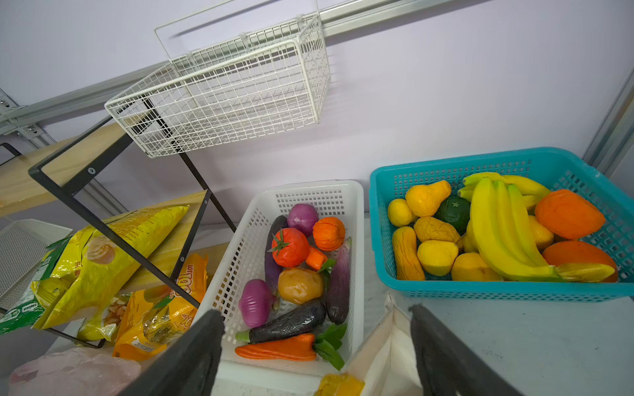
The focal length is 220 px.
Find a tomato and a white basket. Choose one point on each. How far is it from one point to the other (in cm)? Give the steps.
Tomato: at (289, 245), depth ~ 42.5 cm
White basket: at (335, 197), depth ~ 51.1 cm
Offset across the image ~ 12.9 cm
Depth offset = 51.1 - 42.5 = 8.6 cm
Distance = sqrt(offset across the image**2 + depth offset**2) = sqrt(12.9**2 + 8.6**2) = 15.5 cm
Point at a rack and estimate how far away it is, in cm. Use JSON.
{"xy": [53, 183], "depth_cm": 21.7}
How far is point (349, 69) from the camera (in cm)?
37.6
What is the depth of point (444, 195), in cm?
43.9
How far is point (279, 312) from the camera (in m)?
0.43
